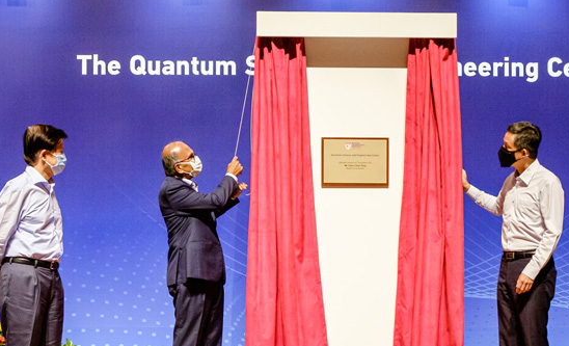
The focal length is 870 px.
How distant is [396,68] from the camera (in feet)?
17.6

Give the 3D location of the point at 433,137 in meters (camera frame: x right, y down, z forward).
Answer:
(0.90, -0.21, 5.19)

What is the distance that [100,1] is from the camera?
671 cm

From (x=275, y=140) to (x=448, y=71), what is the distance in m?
1.12

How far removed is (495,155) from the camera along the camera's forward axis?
6.56 metres

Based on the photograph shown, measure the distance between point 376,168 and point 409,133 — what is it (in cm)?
30

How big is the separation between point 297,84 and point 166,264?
2.00 metres

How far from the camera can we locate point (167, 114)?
6640 millimetres

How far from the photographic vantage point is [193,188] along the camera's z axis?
562 cm

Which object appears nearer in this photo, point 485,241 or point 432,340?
point 432,340

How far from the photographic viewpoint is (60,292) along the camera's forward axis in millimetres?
5095

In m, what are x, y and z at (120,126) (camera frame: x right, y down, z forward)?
(-1.22, -0.35, 6.65)

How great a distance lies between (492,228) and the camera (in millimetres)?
6505

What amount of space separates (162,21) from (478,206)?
2.77 m

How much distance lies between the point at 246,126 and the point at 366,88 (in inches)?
59.5

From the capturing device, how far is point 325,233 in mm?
5297

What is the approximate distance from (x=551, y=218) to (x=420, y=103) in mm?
1066

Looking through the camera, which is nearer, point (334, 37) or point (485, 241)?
point (334, 37)

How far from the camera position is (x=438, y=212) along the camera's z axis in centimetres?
513

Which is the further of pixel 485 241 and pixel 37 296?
pixel 485 241

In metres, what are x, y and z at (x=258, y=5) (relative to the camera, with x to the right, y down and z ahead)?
(-0.20, -1.26, 6.65)
